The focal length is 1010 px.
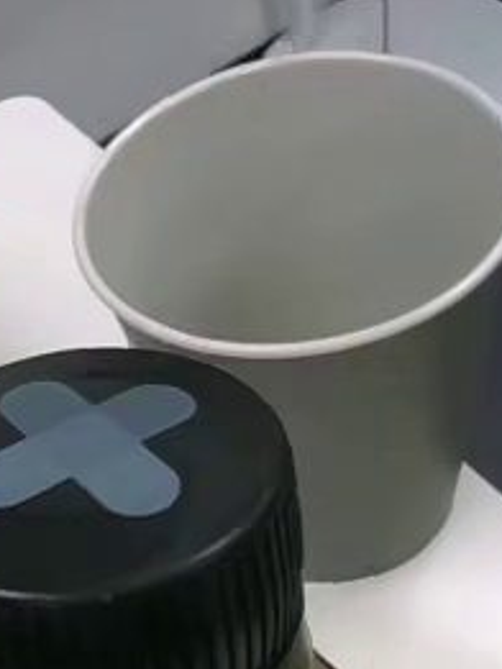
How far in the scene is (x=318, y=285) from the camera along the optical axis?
0.637 meters

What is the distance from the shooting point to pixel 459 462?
1.856 feet

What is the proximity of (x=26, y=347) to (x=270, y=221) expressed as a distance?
0.255 metres

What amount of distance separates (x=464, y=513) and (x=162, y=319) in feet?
0.713

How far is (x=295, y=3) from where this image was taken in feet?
7.610

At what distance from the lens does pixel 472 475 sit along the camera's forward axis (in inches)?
24.92

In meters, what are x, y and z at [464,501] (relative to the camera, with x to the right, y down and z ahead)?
(0.130, 0.102, 0.621)

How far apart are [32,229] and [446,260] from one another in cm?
41.6

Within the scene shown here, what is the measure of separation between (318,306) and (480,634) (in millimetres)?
222

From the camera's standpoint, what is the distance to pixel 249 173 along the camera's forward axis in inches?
22.96

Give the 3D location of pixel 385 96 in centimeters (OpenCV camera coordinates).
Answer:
(6.7, -11.9, 54.8)

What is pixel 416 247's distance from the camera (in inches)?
23.16

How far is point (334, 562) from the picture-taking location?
57.0 cm

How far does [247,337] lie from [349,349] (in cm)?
23.7

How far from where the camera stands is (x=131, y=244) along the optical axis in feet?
1.768

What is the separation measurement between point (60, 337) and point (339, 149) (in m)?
0.290

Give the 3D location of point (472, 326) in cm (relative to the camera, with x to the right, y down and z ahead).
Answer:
(9.5, -0.2, 45.2)

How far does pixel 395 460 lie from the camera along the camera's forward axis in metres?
0.496
